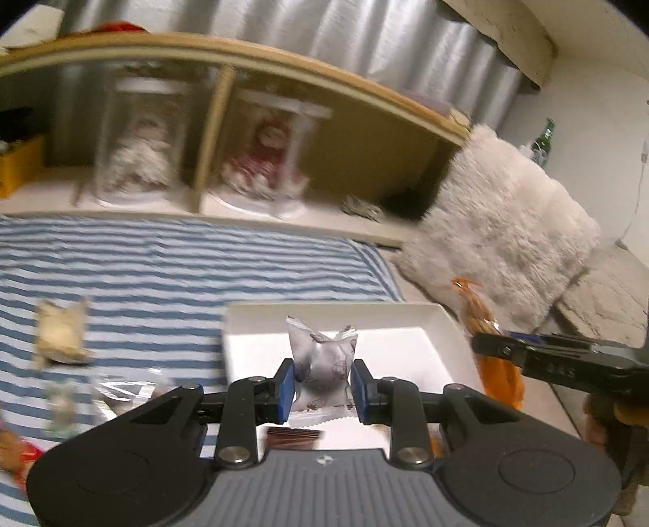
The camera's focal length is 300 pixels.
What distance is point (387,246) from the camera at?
0.660m
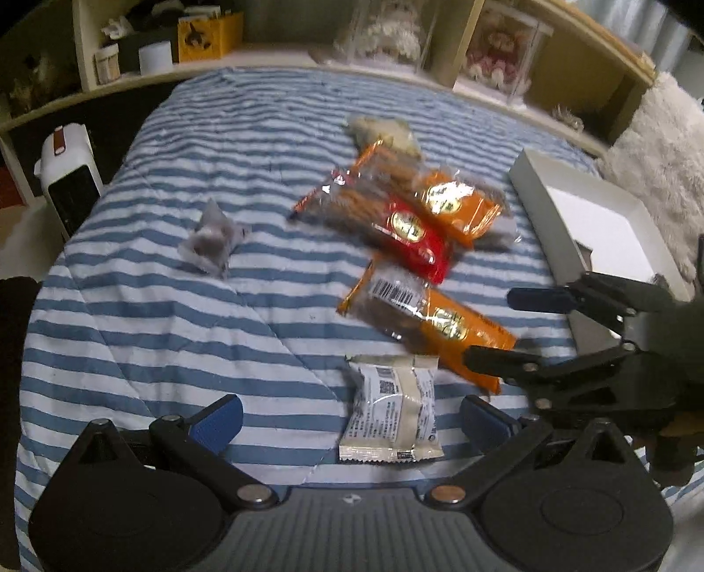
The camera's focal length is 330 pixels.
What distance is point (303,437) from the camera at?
0.176m
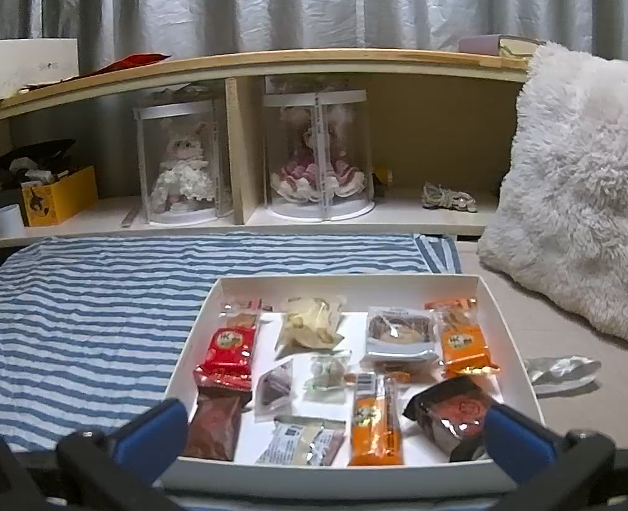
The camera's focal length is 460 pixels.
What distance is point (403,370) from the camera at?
0.442m
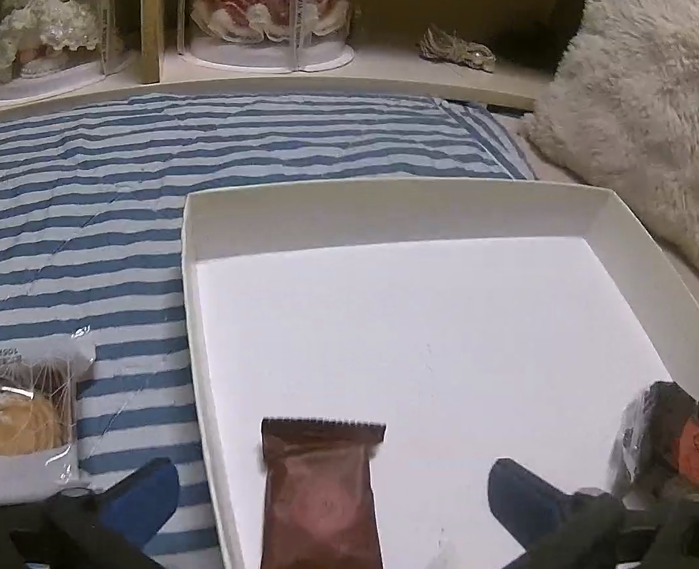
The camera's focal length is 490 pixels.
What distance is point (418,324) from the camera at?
0.287m
